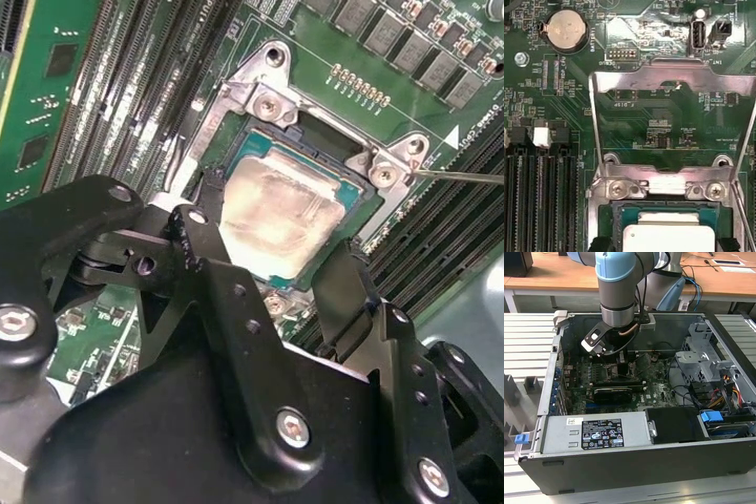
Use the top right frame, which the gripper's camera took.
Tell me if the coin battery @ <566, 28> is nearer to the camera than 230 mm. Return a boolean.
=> true
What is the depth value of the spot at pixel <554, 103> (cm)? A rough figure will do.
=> 17 cm
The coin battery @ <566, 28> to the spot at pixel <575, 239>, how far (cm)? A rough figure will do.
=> 10 cm
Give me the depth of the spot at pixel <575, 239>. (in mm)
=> 165 mm
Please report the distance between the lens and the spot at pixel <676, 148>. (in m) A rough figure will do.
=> 0.17 m
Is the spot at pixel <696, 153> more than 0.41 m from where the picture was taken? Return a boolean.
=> false
